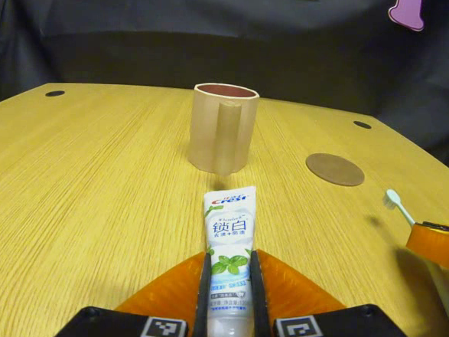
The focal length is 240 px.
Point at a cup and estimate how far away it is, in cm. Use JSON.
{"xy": [226, 103], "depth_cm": 20.3}
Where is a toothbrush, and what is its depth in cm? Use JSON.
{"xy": [392, 201], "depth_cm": 19.6}
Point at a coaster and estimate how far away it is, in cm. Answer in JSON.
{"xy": [331, 167], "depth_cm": 30.5}
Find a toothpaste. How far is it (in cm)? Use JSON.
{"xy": [229, 205], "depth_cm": 17.3}
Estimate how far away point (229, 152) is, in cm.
22.1
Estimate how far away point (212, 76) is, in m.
0.551
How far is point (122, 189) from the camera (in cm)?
20.7
